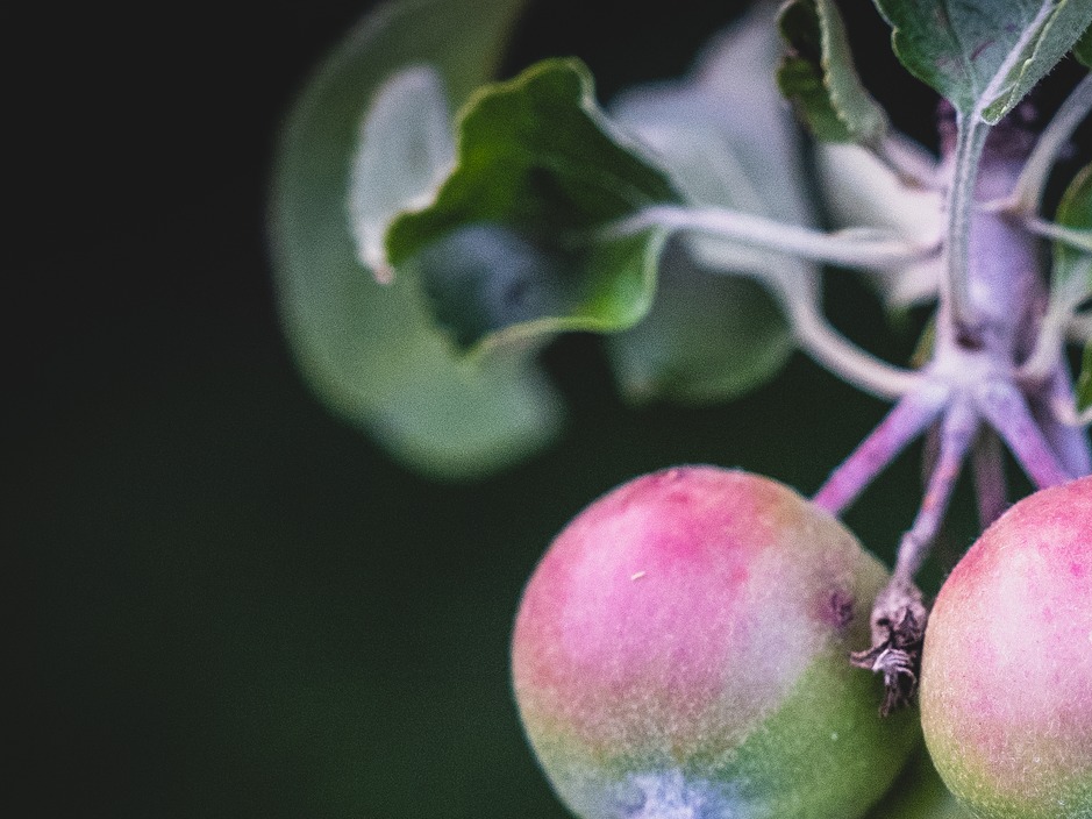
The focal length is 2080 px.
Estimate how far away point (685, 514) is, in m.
0.174
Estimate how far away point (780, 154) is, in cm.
25.6
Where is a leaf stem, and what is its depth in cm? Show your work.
Pixel: (776, 234)
Opposite edges: (604, 228), (934, 251)
Apparent size = sqrt((934 - 604)^2 + (251 - 228)^2) = 331 px
Actual size: about 3.2 cm
Depth = focal length * actual size / apparent size = 2080 * 3.2 / 331 = 20.1 cm
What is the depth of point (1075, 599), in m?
0.154
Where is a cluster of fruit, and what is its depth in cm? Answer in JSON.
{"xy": [1006, 746], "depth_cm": 15.4}
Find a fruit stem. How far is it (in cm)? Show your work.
Pixel: (908, 562)
Opposite edges: (878, 711), (965, 394)
Apparent size = sqrt((965 - 878)^2 + (711 - 394)^2) = 329 px
Actual size: about 2.7 cm
Depth = focal length * actual size / apparent size = 2080 * 2.7 / 329 = 17.1 cm
